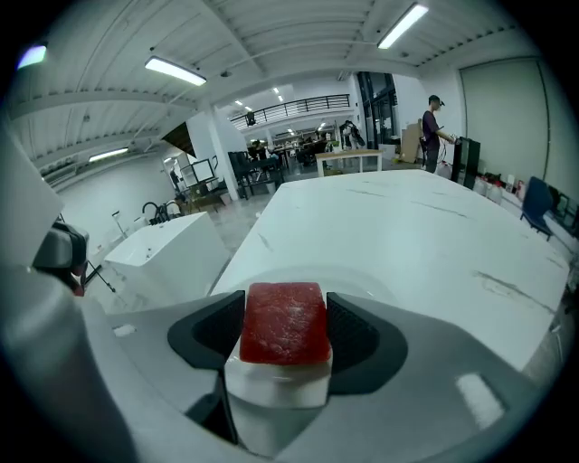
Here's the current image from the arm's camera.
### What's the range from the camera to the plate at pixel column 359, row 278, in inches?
Roughly 5.6 in.

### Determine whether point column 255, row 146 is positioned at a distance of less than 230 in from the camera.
Yes

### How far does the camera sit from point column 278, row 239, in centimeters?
It's 24.8 cm away.

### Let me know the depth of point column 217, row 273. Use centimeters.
Approximately 131.4 cm.

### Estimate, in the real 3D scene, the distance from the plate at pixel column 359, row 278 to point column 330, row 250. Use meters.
Looks like 0.061 m.

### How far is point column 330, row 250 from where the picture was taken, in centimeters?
The depth is 19.4 cm.

